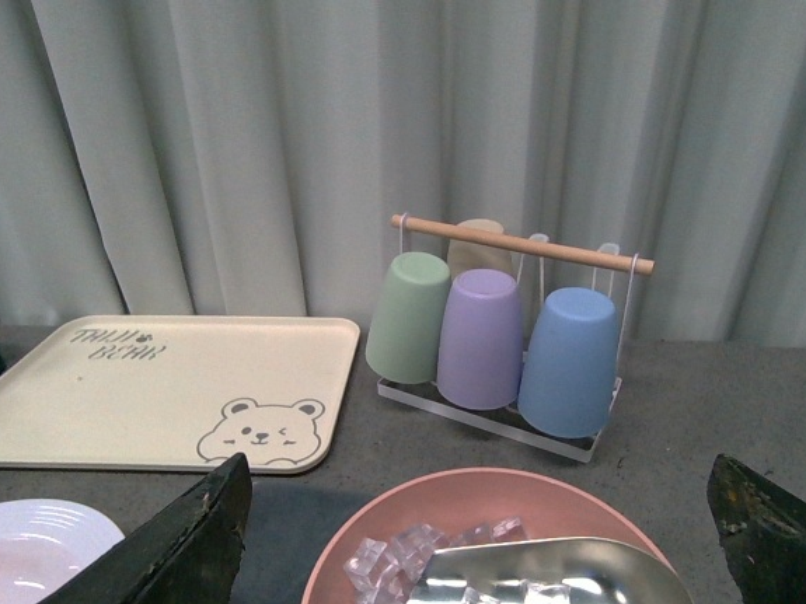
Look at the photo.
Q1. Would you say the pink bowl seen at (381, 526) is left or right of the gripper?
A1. Left, no doubt.

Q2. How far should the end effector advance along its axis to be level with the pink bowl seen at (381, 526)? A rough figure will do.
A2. The pink bowl seen at (381, 526): 16 cm.

